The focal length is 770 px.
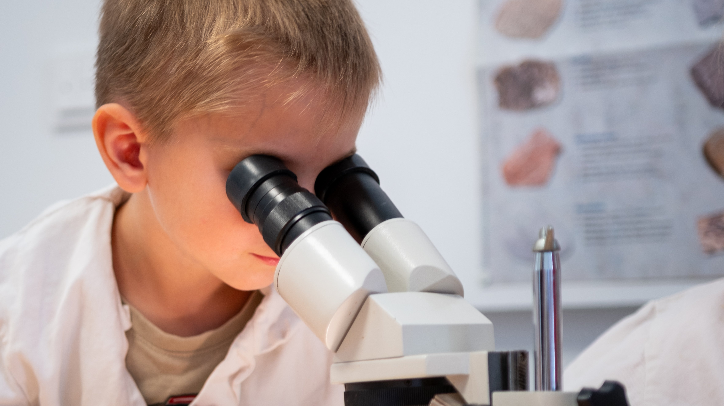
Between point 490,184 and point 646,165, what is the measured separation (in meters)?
0.24

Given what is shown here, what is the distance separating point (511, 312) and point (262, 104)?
68 centimetres

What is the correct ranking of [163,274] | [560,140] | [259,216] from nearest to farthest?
[259,216] < [163,274] < [560,140]

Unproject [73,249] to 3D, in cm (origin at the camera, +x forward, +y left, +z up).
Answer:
(93, 36, -6)

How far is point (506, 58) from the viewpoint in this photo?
1250 millimetres

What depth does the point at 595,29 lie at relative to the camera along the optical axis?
1226 mm

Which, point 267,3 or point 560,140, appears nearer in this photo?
point 267,3

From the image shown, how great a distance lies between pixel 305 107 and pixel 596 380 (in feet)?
1.55

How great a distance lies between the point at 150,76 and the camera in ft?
2.61

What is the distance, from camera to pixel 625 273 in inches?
47.1

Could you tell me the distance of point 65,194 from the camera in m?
1.39

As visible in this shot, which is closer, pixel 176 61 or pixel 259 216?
pixel 259 216

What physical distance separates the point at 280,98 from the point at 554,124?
630 millimetres

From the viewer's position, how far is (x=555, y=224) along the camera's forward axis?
1.24 meters

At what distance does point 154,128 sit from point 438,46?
63 cm

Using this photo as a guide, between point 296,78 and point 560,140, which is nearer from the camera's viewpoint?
point 296,78

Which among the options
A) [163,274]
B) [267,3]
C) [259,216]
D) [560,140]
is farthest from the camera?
[560,140]

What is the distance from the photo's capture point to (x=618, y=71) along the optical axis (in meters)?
1.22

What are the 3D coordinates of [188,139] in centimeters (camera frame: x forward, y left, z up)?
(76, 17, 6)

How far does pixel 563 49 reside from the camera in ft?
4.06

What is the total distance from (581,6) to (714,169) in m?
0.32

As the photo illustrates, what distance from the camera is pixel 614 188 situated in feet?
3.97

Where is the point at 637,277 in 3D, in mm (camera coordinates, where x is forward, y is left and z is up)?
(1194, -420, -115)
